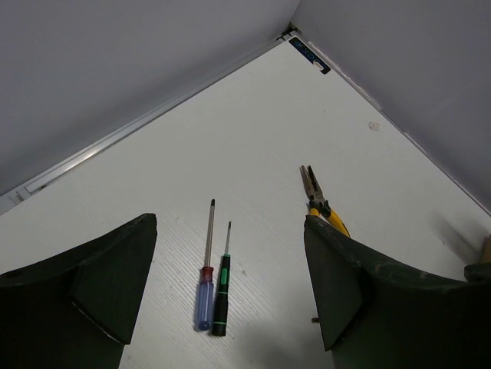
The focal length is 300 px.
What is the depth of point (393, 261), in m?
0.087
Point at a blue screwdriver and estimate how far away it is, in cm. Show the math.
Position in the image: (205, 294)
Opposite edges: (204, 330), (208, 218)
Size in pixels = √((208 − 204)² + (330 − 218)²) = 112 px
Physical size ≈ 14.2 cm
Distance from the camera = focal length × physical size ÷ size in pixels = 300 × 14.2 ÷ 112 = 38.0 cm
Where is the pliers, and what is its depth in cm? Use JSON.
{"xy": [319, 207], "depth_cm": 48.1}
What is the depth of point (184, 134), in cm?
46.7
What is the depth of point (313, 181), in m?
0.507
